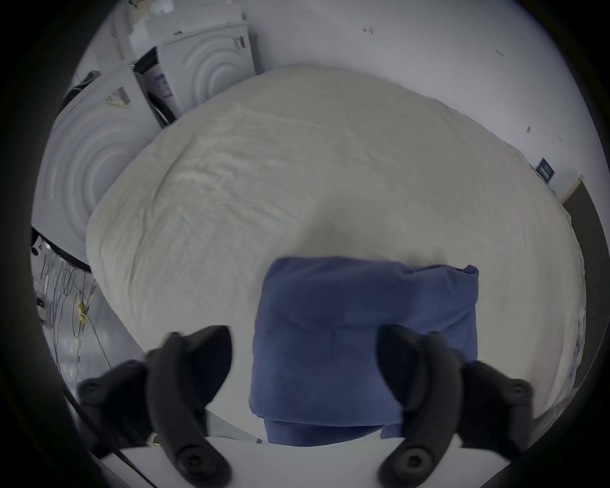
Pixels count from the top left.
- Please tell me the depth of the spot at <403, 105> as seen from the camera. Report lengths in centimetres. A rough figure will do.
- 39 centimetres
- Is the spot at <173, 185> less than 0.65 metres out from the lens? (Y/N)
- Y
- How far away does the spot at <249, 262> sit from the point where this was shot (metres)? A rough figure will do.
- 0.20 metres
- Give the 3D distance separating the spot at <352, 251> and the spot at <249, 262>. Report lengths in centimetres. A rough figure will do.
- 12 centimetres
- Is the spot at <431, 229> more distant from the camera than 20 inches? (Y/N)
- N
